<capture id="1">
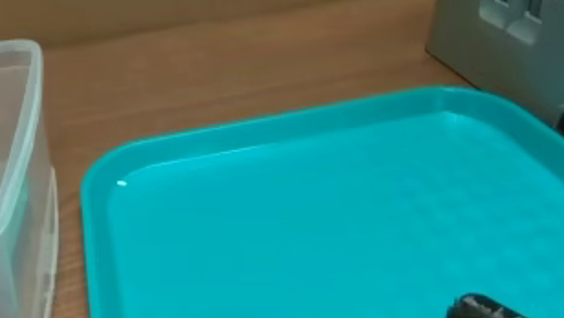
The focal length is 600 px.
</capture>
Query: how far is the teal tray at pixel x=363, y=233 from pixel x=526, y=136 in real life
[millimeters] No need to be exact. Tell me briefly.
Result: The distance is about 145 mm.
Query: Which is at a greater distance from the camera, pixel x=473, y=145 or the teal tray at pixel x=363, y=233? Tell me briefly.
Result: That's pixel x=473, y=145.
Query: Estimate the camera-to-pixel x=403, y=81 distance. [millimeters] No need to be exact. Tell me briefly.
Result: The camera is 515 mm from pixel x=403, y=81.
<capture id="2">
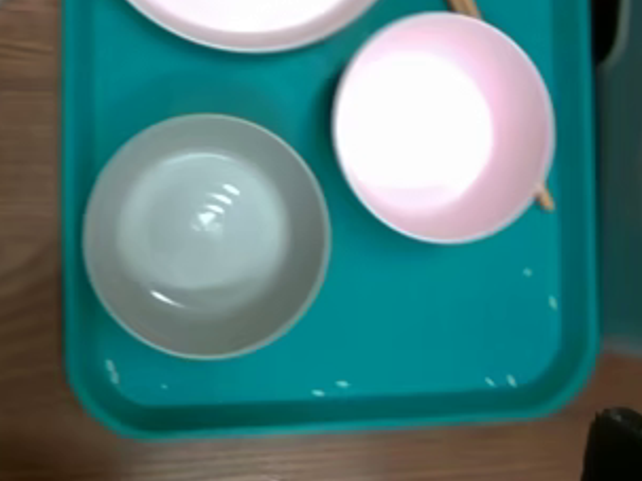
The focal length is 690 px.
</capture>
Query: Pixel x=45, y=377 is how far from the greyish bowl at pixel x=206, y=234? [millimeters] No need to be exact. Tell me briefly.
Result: Estimated: 117 mm.
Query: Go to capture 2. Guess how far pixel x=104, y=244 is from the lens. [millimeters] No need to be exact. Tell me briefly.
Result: 354 mm from the camera.
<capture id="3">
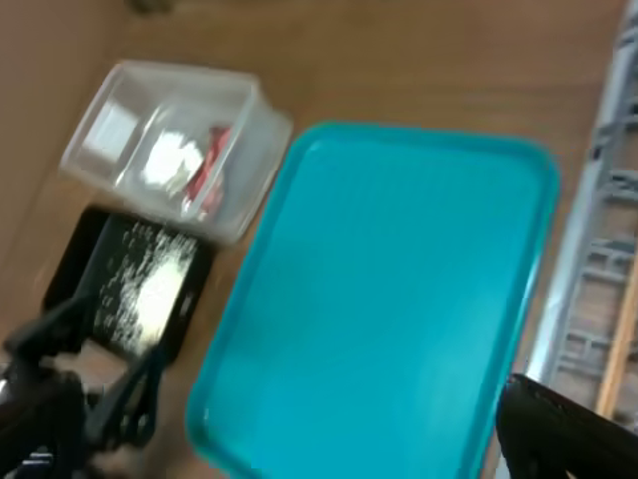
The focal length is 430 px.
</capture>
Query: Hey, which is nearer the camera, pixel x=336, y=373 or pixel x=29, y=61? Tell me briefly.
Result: Looks like pixel x=336, y=373.
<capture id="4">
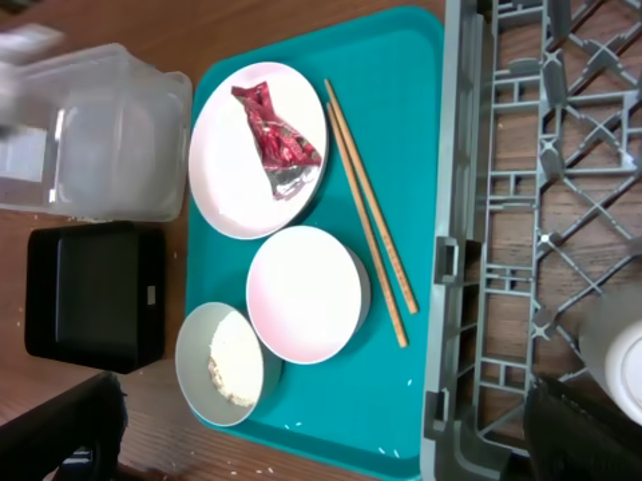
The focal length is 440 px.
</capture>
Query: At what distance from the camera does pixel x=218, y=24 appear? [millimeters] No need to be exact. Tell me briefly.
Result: It's about 524 mm away.
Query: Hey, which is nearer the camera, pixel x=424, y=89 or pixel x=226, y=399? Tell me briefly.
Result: Pixel x=424, y=89 is nearer.
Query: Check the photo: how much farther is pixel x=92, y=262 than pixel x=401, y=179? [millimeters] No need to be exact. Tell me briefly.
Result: 245 mm farther.
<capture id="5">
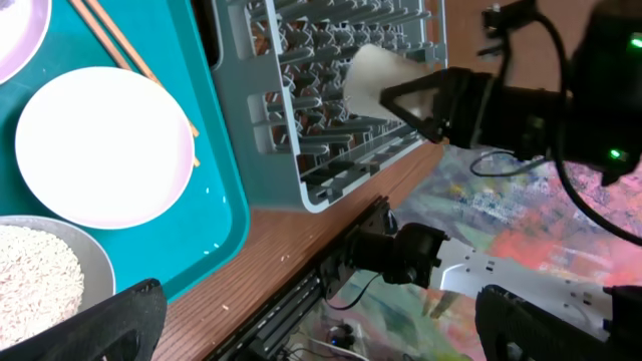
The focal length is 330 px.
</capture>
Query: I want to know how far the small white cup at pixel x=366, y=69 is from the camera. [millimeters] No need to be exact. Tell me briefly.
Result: Its depth is about 297 mm.
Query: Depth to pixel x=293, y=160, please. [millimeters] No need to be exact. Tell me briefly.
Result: Maybe 323 mm.
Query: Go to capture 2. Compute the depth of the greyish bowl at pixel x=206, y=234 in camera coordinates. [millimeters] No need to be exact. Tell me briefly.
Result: About 375 mm.
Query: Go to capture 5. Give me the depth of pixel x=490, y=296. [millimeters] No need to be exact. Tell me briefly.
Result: It's roughly 88 mm from the lens.
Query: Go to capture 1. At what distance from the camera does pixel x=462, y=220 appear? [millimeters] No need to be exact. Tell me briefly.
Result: It's about 372 mm away.
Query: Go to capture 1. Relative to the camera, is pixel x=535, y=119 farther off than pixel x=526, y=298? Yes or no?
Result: yes
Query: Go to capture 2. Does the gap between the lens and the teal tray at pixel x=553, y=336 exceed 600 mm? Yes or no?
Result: no
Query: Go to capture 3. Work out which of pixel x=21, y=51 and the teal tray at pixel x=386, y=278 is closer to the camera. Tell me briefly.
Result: That's the teal tray at pixel x=386, y=278.
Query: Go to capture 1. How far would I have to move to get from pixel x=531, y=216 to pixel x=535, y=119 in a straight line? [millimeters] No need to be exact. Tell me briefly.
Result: Around 84 mm, point to point.
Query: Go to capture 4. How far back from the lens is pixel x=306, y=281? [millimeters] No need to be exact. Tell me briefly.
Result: Maybe 417 mm.
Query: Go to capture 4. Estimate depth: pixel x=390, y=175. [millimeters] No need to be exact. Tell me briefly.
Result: Depth: 392 mm.
